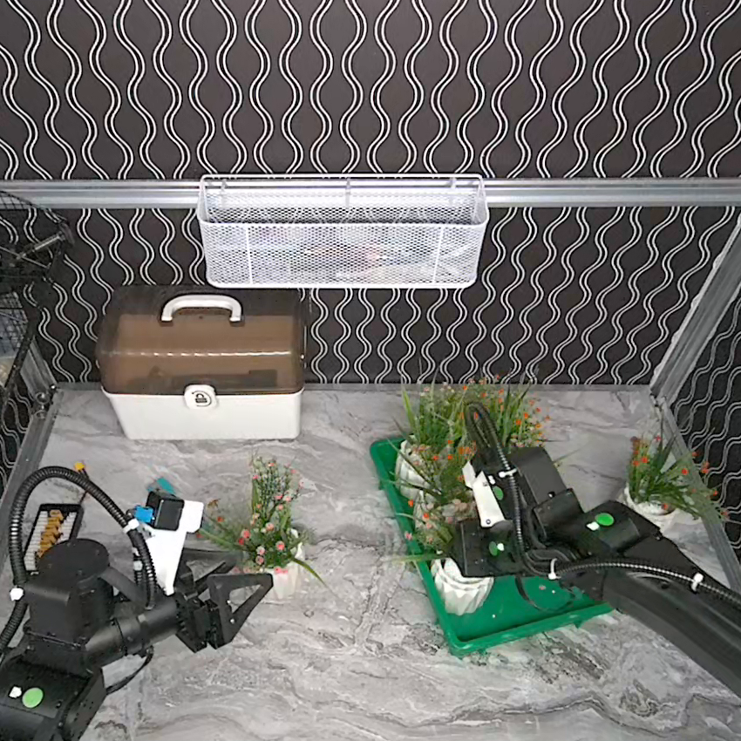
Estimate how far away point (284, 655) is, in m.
0.910
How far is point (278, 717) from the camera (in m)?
0.853
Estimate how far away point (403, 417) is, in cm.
102.2
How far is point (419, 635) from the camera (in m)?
0.924
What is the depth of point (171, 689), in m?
0.876
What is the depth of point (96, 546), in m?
0.560
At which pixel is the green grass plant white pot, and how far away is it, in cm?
(437, 429), 101.2 cm
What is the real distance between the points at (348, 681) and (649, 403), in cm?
77.8
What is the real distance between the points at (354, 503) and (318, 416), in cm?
20.1
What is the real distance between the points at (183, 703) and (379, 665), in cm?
26.9
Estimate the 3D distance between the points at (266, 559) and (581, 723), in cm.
46.2
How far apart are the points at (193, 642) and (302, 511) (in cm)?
46.6
